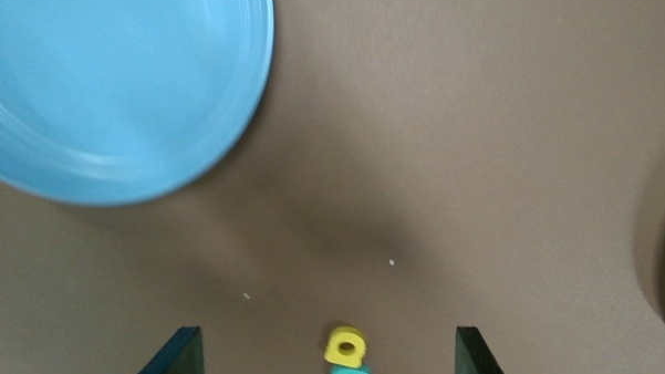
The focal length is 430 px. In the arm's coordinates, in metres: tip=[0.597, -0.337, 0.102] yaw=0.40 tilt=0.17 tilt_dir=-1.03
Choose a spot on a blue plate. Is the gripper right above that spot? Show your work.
Blue plate: pixel (136, 6)
Where the gripper would land: (336, 229)
Gap right in the picture ≈ -0.104 m
Gap up in the picture ≈ 0.133 m
Picture right, in the arm's axes = (cos(yaw), sin(yaw)) = (cos(0.40), sin(0.40)) = (0.921, 0.389)
Picture up, in the arm's axes = (-sin(yaw), cos(yaw)) = (-0.389, 0.921)
Move = gap right * picture right + gap up * picture up = -0.104 * (0.921, 0.389) + 0.133 * (-0.389, 0.921) = (-0.148, 0.082) m
New position = tip + move = (0.597, -0.337) + (-0.148, 0.082) = (0.449, -0.255) m
Distance to move = sqrt((-0.148)^2 + 0.082^2) = 0.169 m
Lined up (within 0.02 m)? 0.169 >= 0.02, so no
